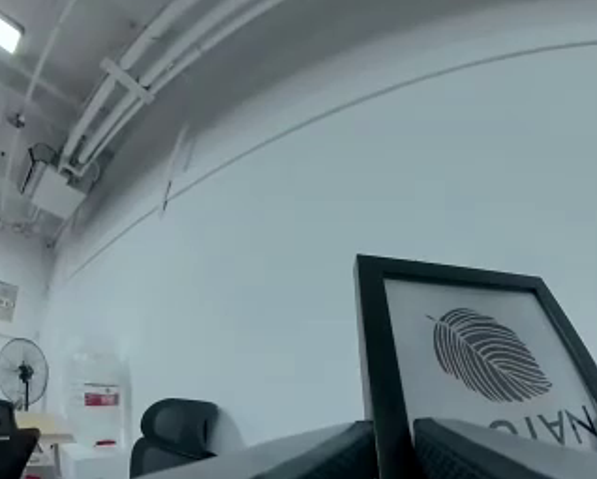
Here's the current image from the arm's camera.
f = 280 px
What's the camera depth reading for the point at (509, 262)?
50.0 cm
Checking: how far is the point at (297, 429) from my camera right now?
66.8 cm
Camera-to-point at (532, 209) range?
50.9 cm
